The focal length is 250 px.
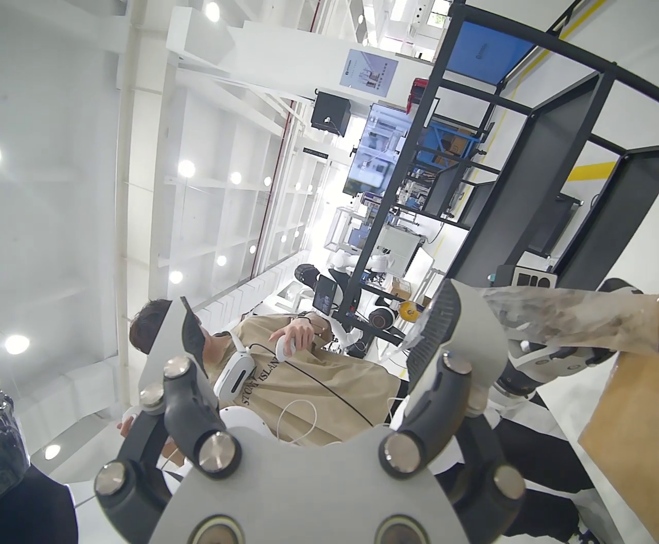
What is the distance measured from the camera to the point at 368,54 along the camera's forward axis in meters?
2.648

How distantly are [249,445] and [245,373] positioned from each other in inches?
30.01

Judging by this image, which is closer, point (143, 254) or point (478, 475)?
point (478, 475)

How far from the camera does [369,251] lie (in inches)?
25.39

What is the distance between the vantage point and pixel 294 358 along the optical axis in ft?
2.437

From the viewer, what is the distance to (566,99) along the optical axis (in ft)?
1.816

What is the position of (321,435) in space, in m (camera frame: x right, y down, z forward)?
(-0.015, 0.427, 0.623)

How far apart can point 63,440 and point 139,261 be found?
6.646 feet

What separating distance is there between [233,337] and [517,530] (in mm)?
1005

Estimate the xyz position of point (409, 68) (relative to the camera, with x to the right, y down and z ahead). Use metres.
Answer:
(0.897, -2.162, 2.612)

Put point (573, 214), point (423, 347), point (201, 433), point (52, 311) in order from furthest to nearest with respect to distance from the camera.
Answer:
point (52, 311), point (573, 214), point (423, 347), point (201, 433)

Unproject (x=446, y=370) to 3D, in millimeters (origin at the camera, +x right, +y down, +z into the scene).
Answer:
(35, 31, 74)

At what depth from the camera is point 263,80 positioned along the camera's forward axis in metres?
2.882

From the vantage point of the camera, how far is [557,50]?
422 mm

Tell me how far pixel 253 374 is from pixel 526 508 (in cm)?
89.0

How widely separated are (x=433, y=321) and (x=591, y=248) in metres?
1.022

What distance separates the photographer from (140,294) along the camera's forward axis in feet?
9.003

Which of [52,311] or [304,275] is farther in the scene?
[52,311]

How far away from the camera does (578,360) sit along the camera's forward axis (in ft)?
0.733

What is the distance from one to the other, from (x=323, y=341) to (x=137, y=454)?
0.762m

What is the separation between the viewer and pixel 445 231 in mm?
2795

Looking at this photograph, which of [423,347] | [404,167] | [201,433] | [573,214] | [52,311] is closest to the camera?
[201,433]

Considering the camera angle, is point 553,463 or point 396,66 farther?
point 396,66
